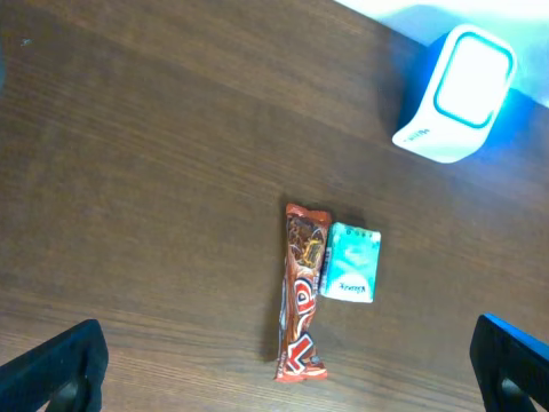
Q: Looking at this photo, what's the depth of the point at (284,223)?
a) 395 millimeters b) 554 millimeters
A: a
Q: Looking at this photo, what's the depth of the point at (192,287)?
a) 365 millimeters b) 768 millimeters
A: a
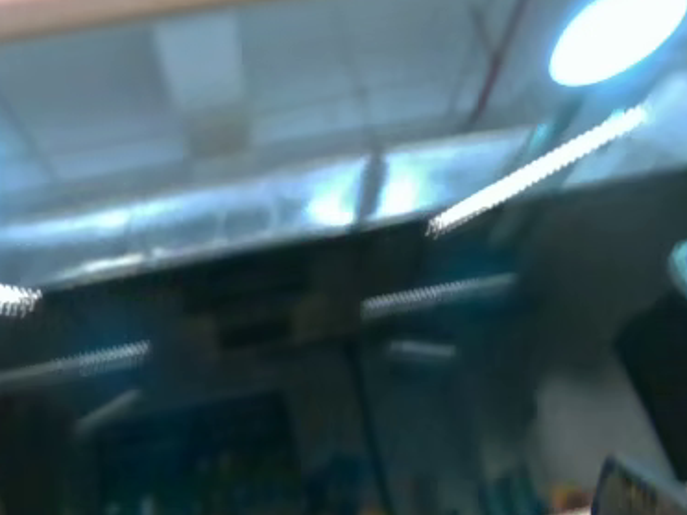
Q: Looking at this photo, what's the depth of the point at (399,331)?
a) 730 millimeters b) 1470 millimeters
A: a
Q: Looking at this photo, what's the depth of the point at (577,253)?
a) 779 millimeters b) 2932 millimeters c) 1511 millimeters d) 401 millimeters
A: a
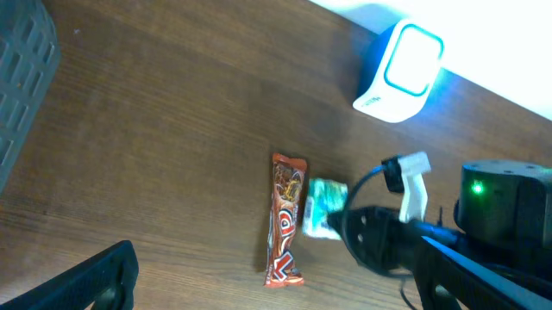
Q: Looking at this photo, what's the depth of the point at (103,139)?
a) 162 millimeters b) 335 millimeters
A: b
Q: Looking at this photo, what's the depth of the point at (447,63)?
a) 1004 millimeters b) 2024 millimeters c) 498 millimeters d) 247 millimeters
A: c
